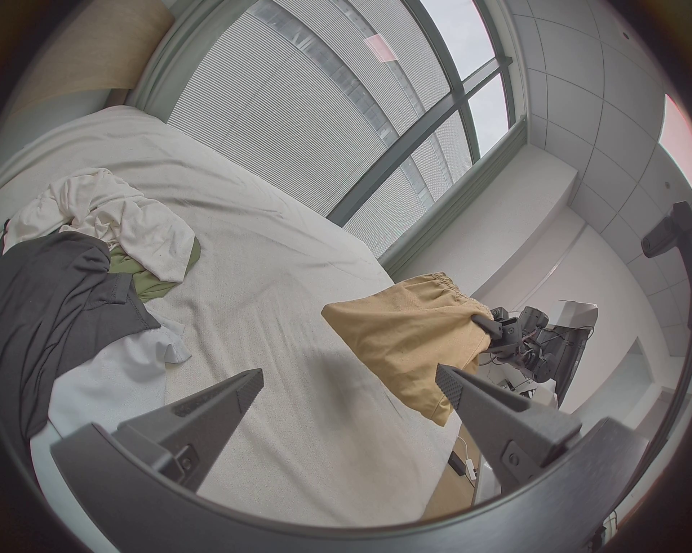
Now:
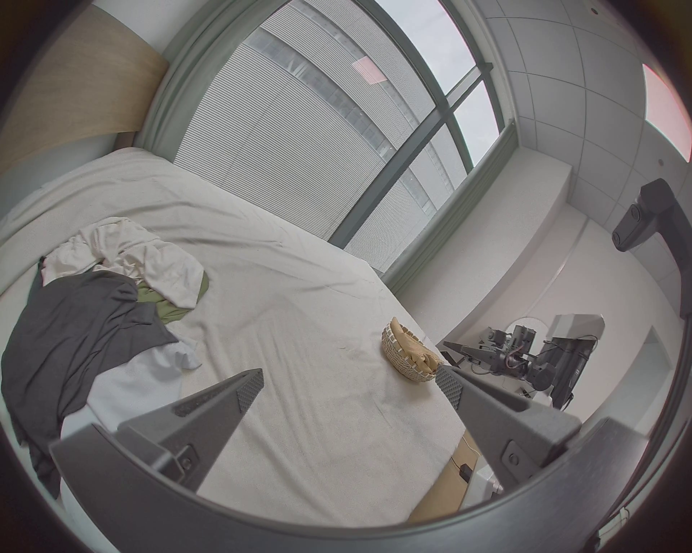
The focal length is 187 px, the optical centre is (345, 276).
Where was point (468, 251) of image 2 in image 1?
[467, 240]
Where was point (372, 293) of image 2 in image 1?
[372, 275]
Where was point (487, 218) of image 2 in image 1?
[488, 210]
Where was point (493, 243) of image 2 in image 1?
[492, 235]
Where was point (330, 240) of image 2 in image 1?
[328, 217]
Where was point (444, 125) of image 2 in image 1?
[456, 112]
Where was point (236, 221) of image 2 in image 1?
[232, 186]
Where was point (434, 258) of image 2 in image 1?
[432, 245]
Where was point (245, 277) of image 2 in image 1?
[244, 247]
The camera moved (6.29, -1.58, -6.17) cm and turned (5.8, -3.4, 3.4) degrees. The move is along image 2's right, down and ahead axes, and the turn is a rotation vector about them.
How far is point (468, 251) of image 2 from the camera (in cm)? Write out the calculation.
In image 1: (467, 240)
Lens distortion: too large to triangulate
Depth ≈ 184.2 cm
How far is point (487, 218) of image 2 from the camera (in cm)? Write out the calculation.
In image 1: (488, 210)
Lens distortion: too large to triangulate
Depth ≈ 176.9 cm
